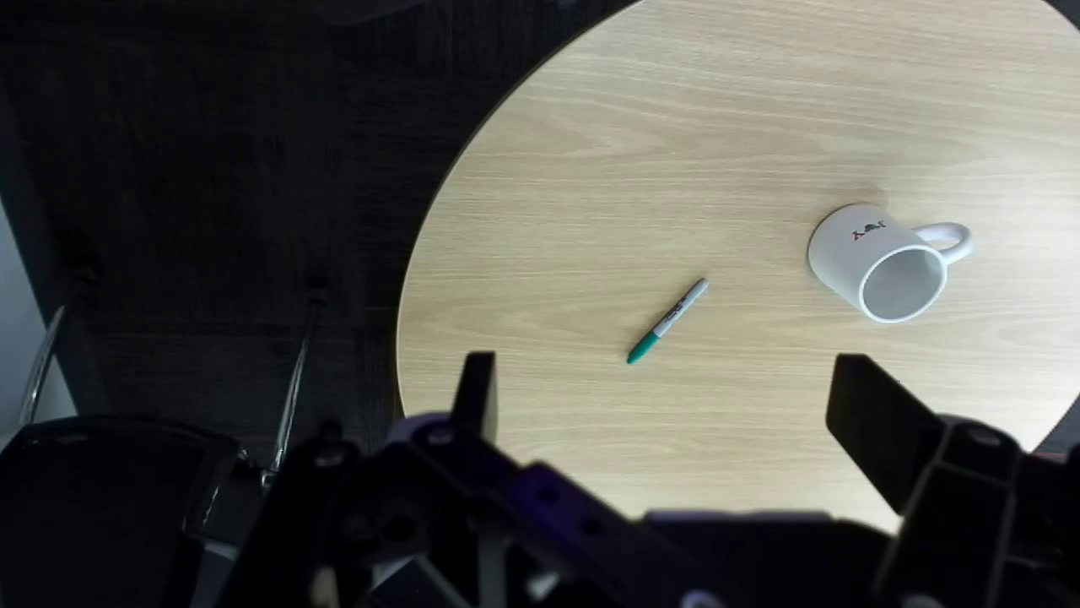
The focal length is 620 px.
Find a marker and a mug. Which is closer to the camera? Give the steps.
Marker: at (668, 322), depth ~ 71.2 cm
Mug: at (847, 250), depth ~ 63.5 cm
Compare the depths: 63.5 < 71.2
Closer to the camera: mug
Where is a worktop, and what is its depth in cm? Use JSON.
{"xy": [548, 211], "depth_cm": 65.0}
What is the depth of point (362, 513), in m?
0.107
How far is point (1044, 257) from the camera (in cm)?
74.7
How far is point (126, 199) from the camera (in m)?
1.351
